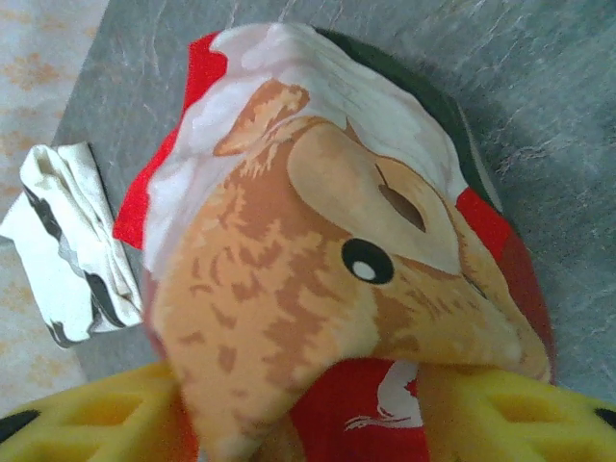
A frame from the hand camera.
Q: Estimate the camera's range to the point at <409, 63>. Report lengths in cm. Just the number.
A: 17.9
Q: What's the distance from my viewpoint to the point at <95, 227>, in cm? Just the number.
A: 41.0
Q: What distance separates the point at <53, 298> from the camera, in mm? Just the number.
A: 500
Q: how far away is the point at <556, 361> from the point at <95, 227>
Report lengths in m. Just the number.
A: 0.428
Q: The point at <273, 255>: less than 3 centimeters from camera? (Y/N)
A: N
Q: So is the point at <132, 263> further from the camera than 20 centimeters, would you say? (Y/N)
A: Y
